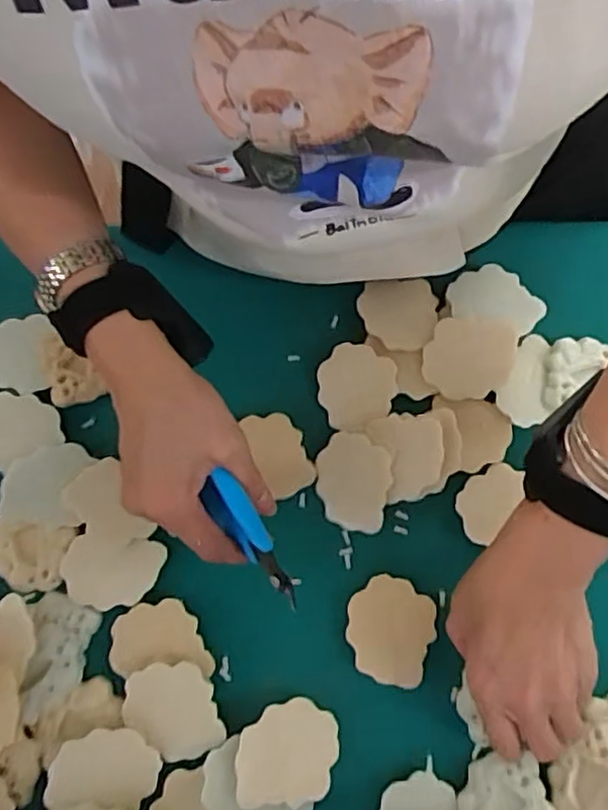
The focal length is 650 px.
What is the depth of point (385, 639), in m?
0.422
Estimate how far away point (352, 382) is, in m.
0.457
